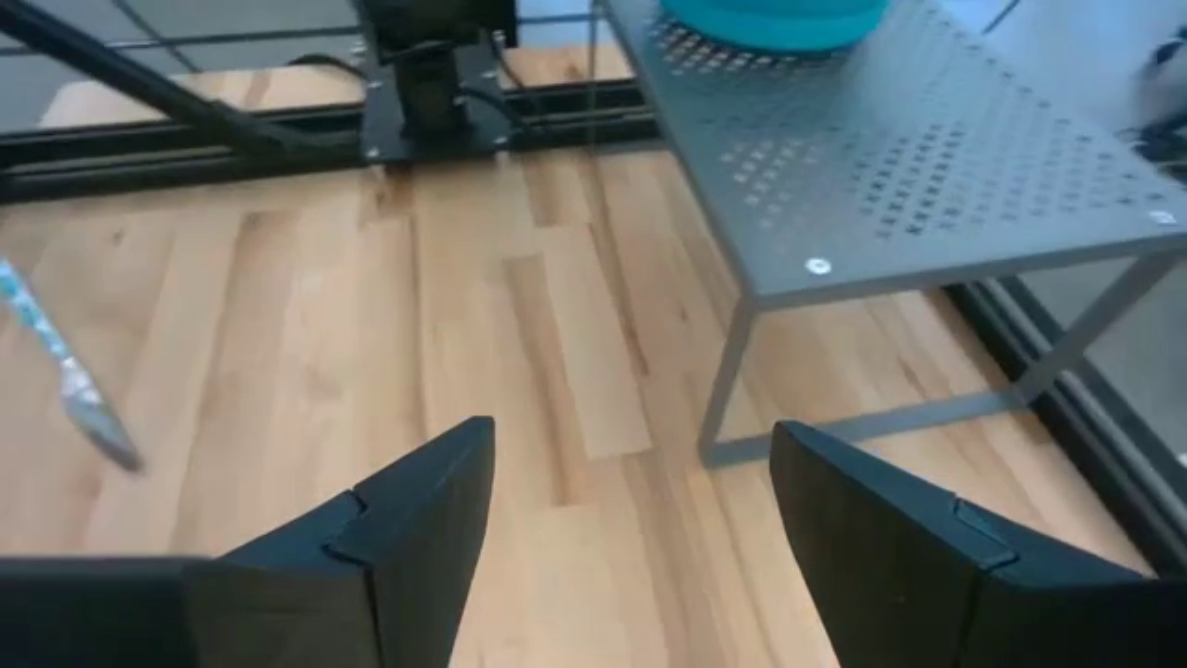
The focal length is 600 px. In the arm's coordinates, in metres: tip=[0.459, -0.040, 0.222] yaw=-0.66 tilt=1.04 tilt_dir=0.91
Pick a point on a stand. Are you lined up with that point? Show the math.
Stand: pixel (928, 169)
Where the gripper would land if lowered straight down: below the image
Gap right in the image ≈ 0.154 m
Gap up in the image ≈ 0.192 m
Image right, in the arm's axes = (cos(yaw), sin(yaw)) = (cos(-0.66), sin(-0.66)) = (0.790, -0.613)
Image up, in the arm's axes = (-sin(yaw), cos(yaw)) = (0.613, 0.790)
Move = gap right * image right + gap up * image up = 0.154 * (0.790, -0.613) + 0.192 * (0.613, 0.790) = (0.239, 0.057) m
Target = tip + move = (0.459, -0.040) + (0.239, 0.057) = (0.698, 0.017) m
Distance to move = sqrt(0.239^2 + 0.057^2) = 0.246 m
Lined up (within 0.02 m)? 0.246 >= 0.02, so no
